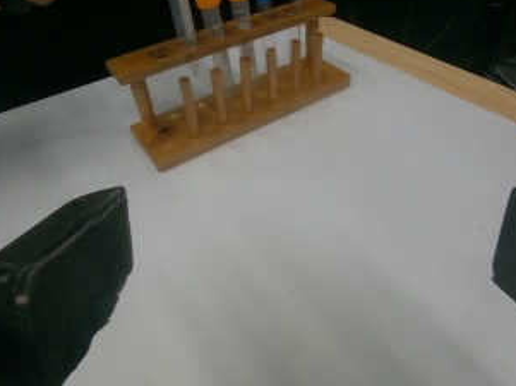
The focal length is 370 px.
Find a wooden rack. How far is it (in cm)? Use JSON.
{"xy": [179, 132], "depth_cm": 35.8}
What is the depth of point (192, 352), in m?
0.225
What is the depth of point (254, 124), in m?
0.378
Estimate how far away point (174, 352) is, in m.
0.225
